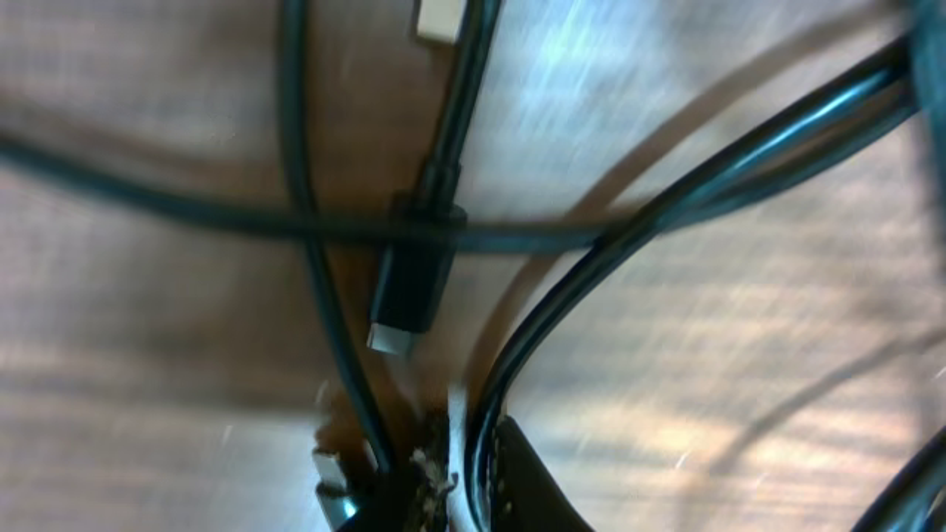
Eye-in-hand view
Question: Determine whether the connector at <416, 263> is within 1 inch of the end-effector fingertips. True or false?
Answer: false

